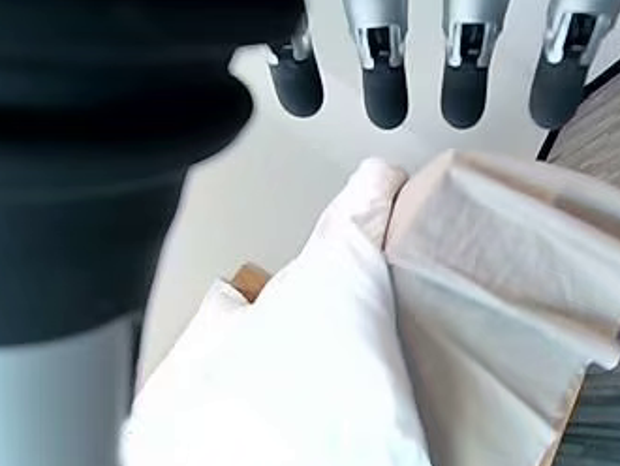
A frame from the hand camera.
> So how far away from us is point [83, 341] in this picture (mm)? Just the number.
70
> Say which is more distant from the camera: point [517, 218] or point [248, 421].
point [517, 218]
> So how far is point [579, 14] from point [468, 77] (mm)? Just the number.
40
